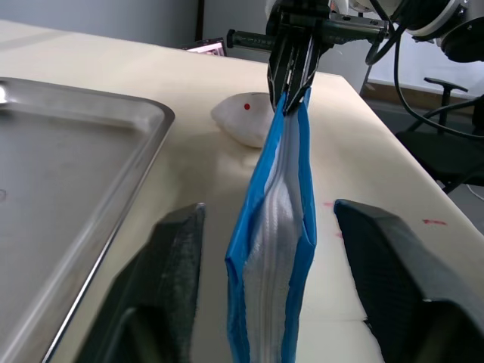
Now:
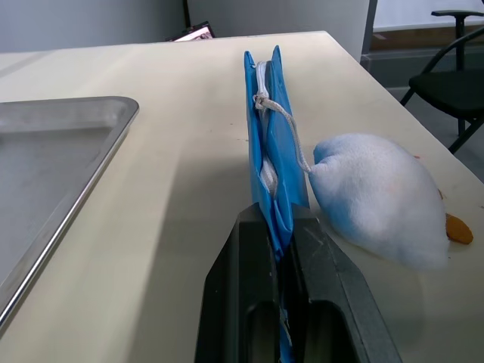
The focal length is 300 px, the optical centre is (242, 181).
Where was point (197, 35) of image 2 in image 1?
[210, 48]
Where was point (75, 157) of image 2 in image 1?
[102, 155]
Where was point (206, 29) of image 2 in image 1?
[219, 44]
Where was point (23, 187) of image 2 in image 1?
[46, 178]
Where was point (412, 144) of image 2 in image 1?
[436, 208]
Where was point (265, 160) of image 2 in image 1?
on the gripper
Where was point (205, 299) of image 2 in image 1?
on the gripper
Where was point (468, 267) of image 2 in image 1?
out of view
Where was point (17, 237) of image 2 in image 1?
[43, 234]
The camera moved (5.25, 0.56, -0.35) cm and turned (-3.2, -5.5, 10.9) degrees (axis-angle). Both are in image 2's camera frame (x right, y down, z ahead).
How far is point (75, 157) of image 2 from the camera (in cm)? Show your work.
In image 1: (102, 155)
Lens distortion: small
Without the rotation = (102, 155) rotated by (3.2, 5.5, -10.9) degrees = (131, 163)
Disparity in x = 131 - 75 = 56 px
Pixels from centre = 131 - 242 = -111 px
Depth = (focal length * move right - pixels from centre * move ahead) / disparity = (300 * 5.25 - (-111) * (-0.35)) / 56 = (1575 - 38.85) / 56 = 1536.15 / 56 = 27.4 cm
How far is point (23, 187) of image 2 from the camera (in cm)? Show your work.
In image 1: (46, 178)
Lens distortion: small
Without the rotation = (46, 178) rotated by (3.2, 5.5, -10.9) degrees = (86, 194)
Disparity in x = 86 - 23 = 63 px
Pixels from centre = 86 - 242 = -156 px
Depth = (focal length * move right - pixels from centre * move ahead) / disparity = (300 * 5.25 - (-156) * (-0.35)) / 63 = (1575 - 54.6) / 63 = 1520.4 / 63 = 24.1 cm
